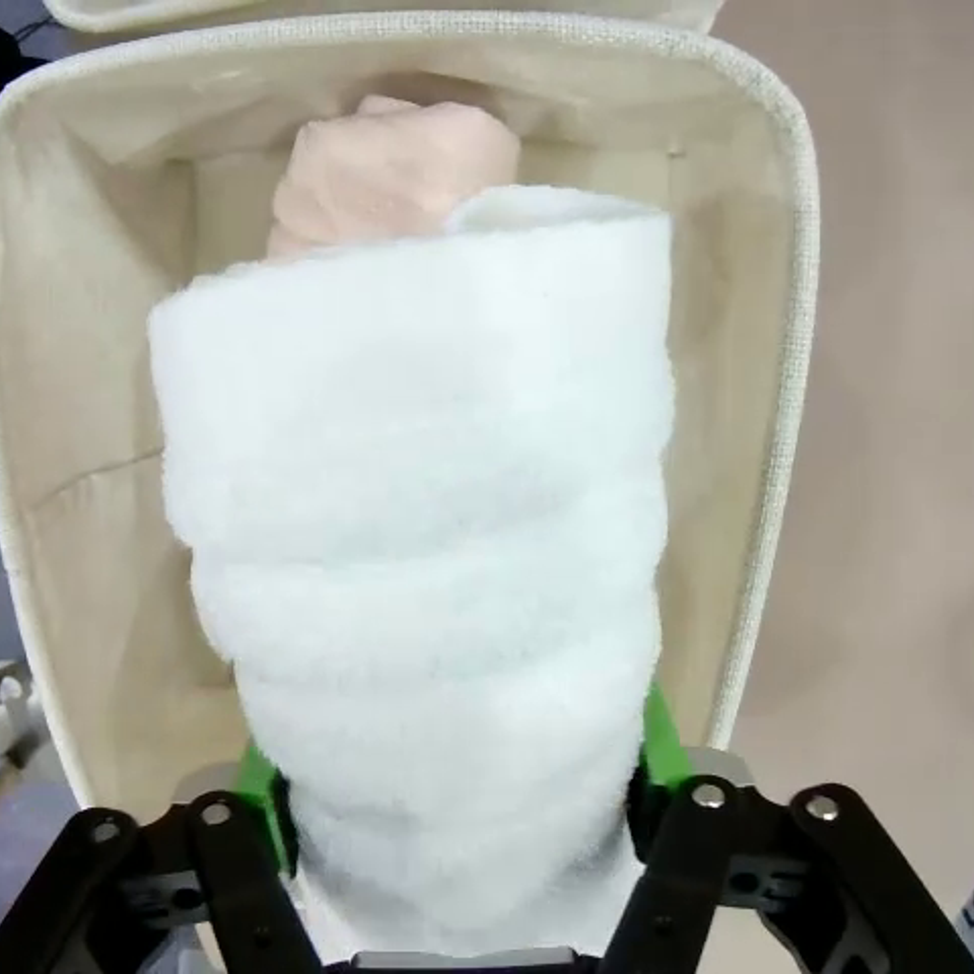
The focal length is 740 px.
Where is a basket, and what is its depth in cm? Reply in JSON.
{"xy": [761, 406], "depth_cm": 16.8}
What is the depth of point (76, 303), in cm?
21.1
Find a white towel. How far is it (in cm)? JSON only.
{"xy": [435, 609], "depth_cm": 8.8}
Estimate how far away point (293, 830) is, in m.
0.11
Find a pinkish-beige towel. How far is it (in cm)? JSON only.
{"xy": [382, 175], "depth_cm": 20.7}
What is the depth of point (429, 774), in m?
0.10
